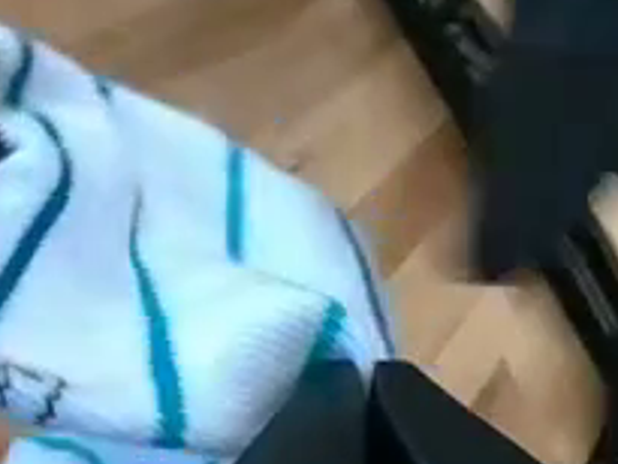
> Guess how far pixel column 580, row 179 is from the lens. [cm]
15
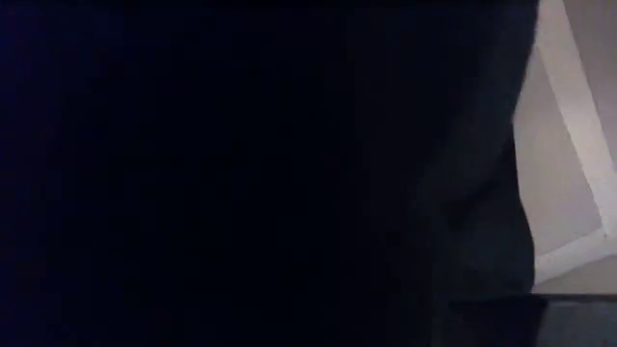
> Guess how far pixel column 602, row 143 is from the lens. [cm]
15
